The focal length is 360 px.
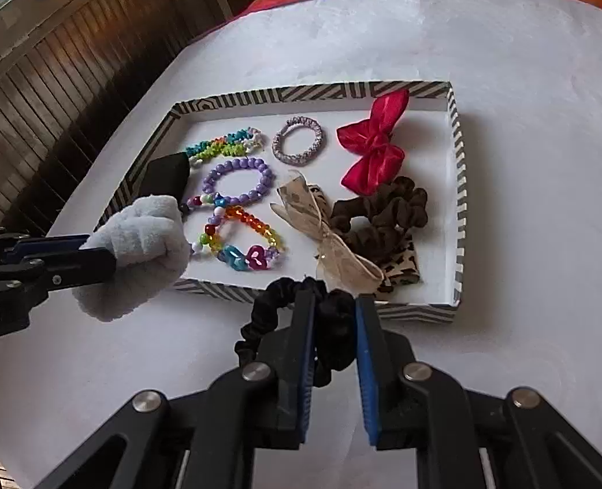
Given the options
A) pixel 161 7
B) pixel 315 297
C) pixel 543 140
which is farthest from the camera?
pixel 161 7

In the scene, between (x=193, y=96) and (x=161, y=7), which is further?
(x=161, y=7)

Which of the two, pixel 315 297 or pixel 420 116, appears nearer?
pixel 315 297

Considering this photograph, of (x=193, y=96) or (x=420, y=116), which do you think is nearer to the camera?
(x=420, y=116)

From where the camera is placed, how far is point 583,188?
232 millimetres

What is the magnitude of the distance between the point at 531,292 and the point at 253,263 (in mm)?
210

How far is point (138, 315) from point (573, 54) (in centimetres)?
55.6

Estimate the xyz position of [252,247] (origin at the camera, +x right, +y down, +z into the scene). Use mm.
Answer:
(-37, 3, 269)

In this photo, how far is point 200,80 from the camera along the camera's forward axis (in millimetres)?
482

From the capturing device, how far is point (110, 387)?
0.259m

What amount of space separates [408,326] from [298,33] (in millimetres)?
409

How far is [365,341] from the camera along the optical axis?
97mm

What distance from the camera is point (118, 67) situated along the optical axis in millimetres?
546

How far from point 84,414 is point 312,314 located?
10.95 inches

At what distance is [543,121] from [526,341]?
228 mm

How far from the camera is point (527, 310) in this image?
0.669ft

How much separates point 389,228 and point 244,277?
0.120 m

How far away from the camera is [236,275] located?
0.931 ft

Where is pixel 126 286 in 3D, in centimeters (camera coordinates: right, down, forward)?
(-9.9, 2.5, 18.3)

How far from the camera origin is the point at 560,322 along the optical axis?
191mm

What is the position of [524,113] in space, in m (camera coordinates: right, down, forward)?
(0.228, -0.131, 0.290)

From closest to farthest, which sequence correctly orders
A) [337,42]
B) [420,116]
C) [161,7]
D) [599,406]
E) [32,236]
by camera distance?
[599,406]
[420,116]
[337,42]
[32,236]
[161,7]

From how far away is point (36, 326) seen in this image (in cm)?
32.0
